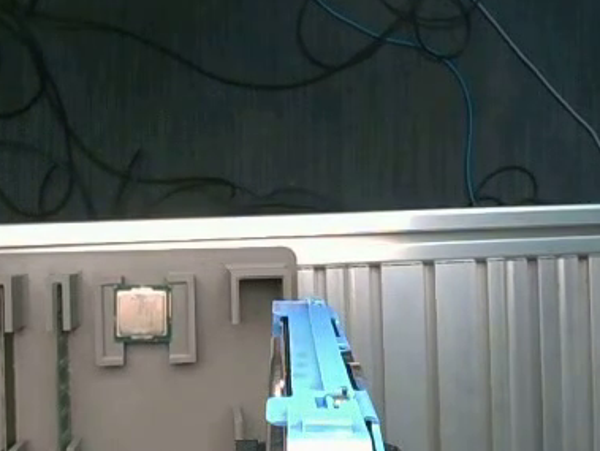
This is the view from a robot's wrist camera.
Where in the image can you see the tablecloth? not in the image
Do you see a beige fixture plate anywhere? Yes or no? yes
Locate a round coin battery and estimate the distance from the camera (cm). round coin battery not found
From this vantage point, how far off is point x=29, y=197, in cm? 120.7cm
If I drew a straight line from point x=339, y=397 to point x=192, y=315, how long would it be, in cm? 28.7cm
